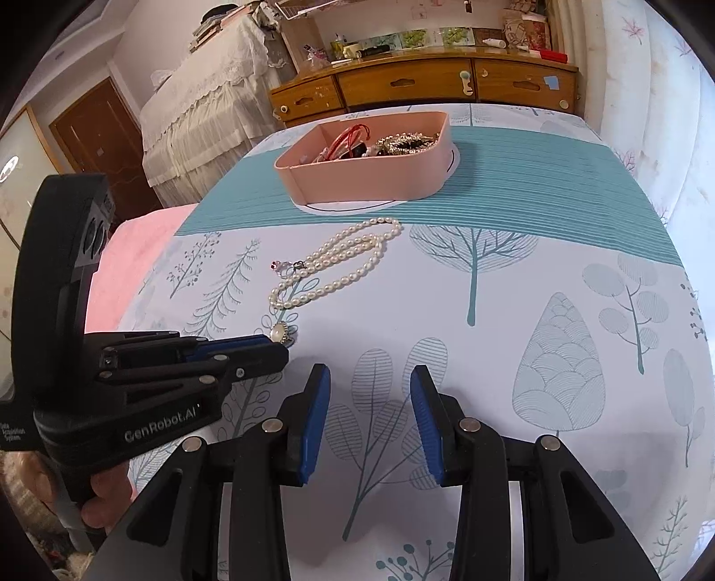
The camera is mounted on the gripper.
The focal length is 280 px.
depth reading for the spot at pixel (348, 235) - 226 mm.
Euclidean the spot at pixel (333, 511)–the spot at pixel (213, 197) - 482 mm.
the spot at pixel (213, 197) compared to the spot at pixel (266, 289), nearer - The spot at pixel (266, 289).
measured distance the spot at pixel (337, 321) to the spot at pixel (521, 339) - 116 mm.
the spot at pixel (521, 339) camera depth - 140 mm.
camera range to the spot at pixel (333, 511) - 114 mm.
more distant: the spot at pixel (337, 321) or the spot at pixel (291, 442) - The spot at pixel (337, 321).
